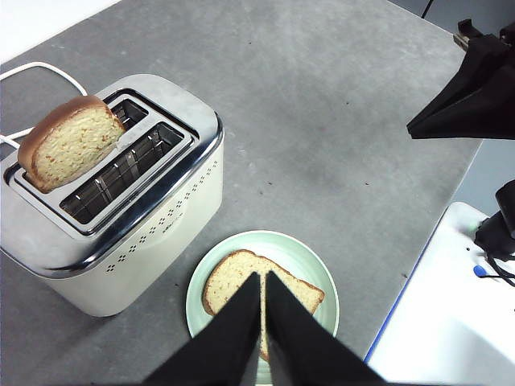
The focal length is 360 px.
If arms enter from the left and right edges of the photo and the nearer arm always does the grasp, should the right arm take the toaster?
no

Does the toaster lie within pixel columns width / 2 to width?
no

